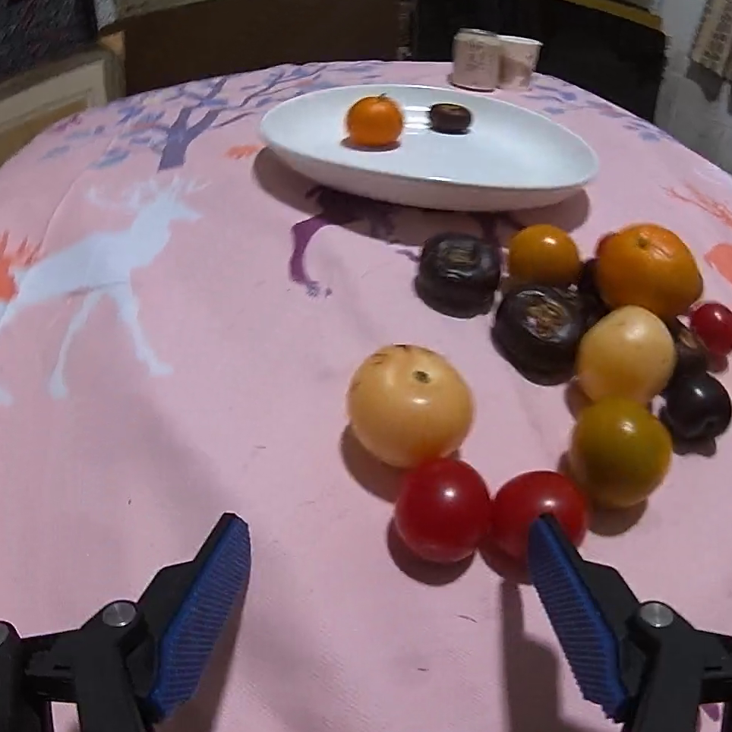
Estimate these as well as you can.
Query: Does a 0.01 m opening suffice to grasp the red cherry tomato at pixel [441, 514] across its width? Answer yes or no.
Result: No.
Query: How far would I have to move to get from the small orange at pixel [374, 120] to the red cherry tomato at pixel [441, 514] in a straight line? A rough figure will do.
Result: 0.30 m.
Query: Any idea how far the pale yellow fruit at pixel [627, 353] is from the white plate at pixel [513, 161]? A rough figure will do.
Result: 0.26 m.
